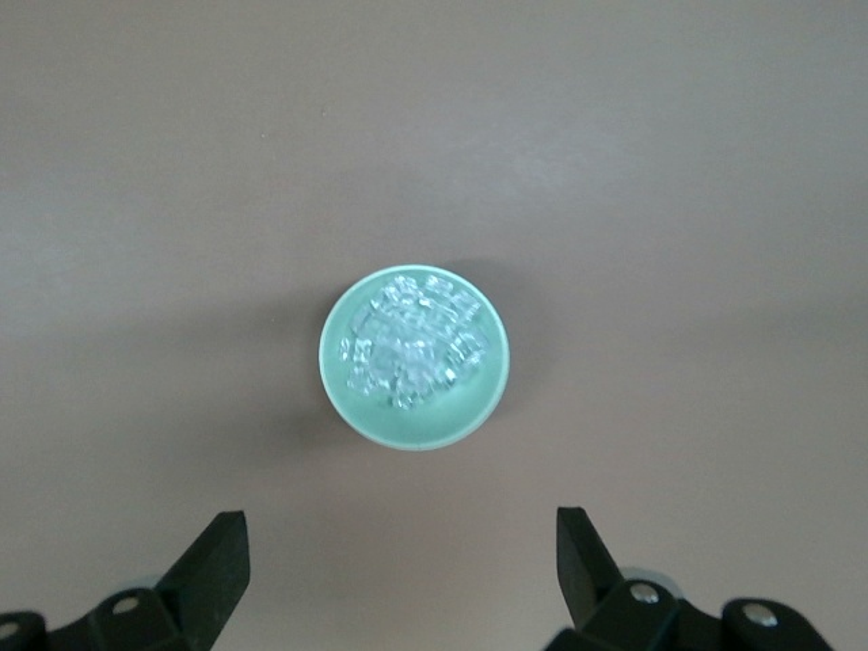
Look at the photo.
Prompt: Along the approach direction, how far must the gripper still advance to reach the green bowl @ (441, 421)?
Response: 236 millimeters

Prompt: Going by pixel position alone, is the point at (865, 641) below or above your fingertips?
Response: below

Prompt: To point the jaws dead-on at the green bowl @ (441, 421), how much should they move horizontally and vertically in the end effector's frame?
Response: 16 millimeters to the right and 39 millimeters down

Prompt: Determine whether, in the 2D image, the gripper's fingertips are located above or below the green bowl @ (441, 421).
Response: below

